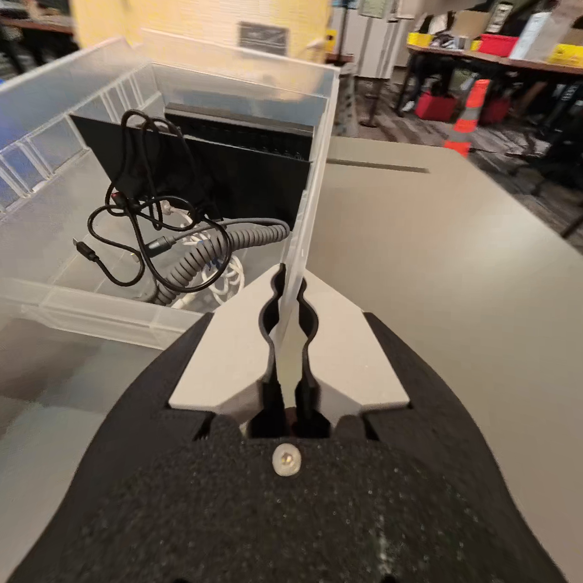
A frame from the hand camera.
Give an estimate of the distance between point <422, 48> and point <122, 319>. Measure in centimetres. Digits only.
443.5

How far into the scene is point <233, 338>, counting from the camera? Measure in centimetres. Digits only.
8.4

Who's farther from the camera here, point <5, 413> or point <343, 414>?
point <5, 413>

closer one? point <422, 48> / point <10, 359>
point <10, 359>

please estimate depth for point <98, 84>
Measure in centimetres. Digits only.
21.5

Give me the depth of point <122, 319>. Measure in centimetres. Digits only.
13.2

